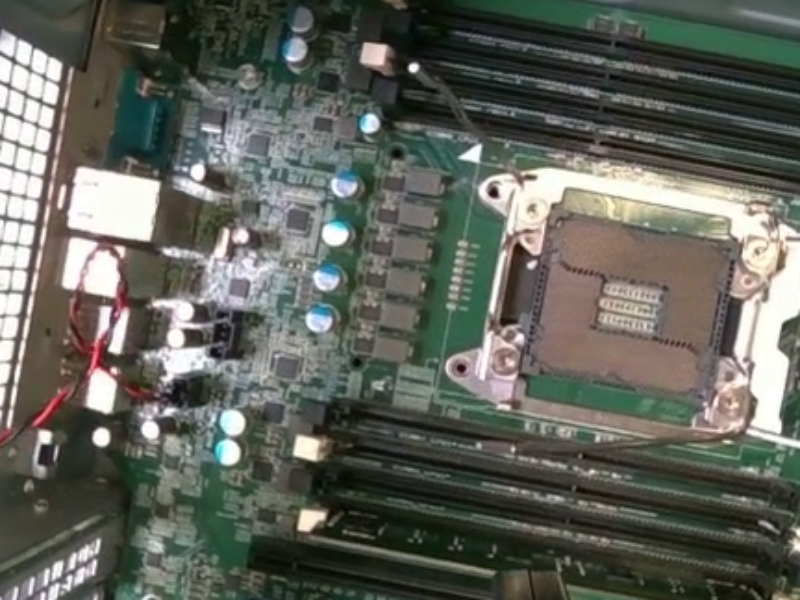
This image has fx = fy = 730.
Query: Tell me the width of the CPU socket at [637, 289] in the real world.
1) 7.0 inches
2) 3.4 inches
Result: 2)
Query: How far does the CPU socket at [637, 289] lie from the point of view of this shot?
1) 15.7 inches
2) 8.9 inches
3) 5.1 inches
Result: 2)
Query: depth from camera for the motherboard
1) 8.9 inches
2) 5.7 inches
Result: 1)
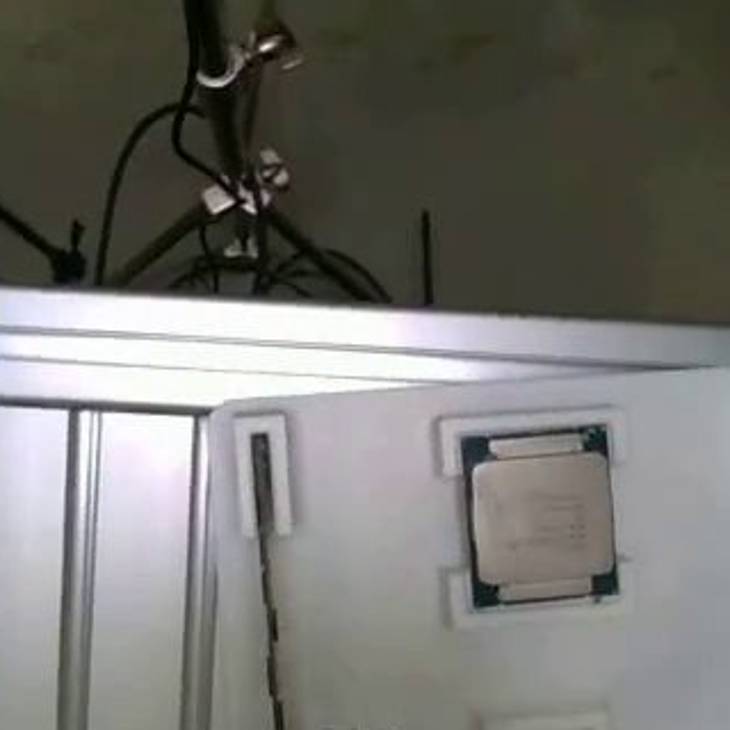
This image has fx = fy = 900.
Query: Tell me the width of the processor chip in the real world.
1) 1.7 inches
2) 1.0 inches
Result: 1)
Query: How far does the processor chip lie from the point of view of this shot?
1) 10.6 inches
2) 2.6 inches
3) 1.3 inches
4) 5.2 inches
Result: 1)
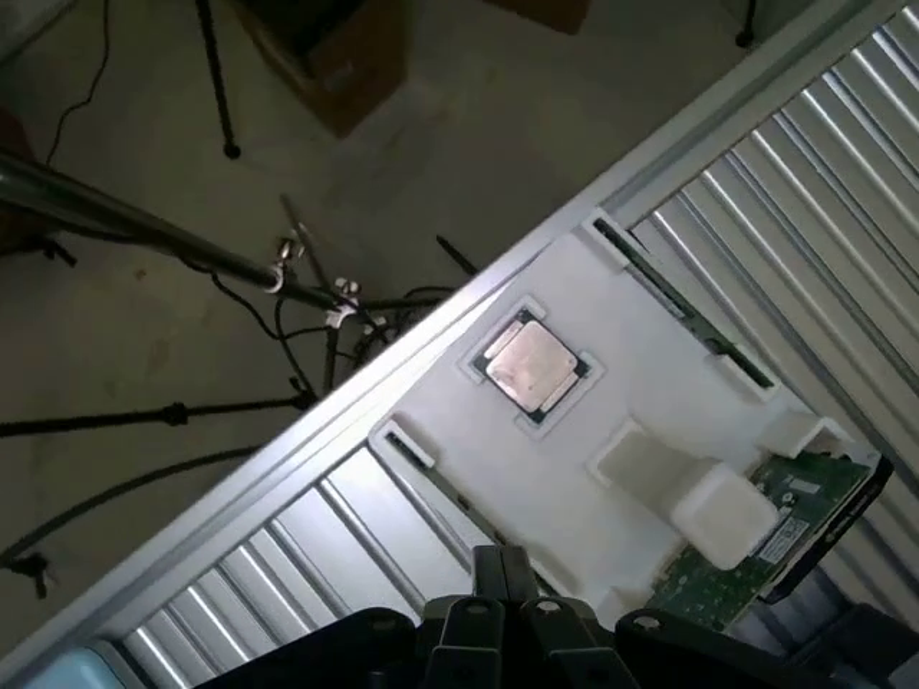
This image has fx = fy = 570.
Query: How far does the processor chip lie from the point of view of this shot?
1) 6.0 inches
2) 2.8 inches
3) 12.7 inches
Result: 3)
